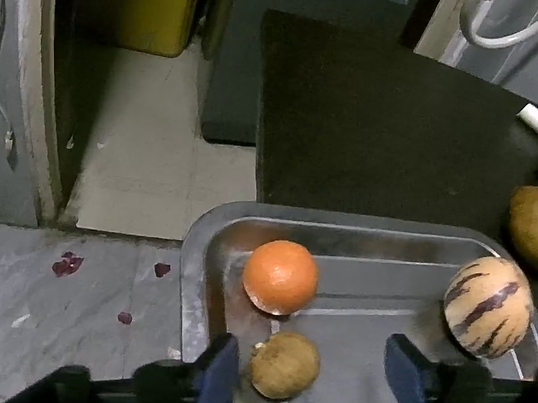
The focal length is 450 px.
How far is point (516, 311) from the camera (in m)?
0.208
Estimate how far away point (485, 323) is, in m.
0.211
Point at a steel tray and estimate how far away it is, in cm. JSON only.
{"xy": [362, 234], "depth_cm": 24.6}
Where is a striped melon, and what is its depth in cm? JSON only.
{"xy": [486, 307], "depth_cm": 21.0}
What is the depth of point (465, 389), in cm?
8.7
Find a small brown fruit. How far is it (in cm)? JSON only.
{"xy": [286, 364], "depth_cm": 17.1}
